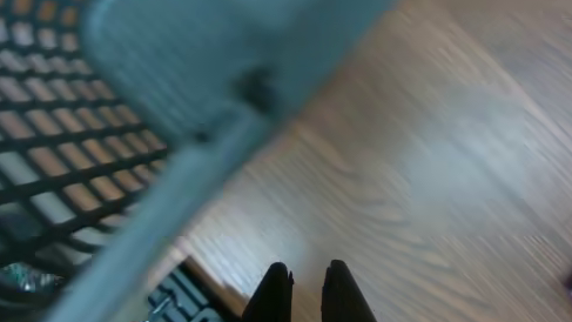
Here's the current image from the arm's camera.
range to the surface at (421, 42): 34.8 cm
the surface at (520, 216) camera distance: 34.5 cm
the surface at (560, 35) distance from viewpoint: 32.1 cm
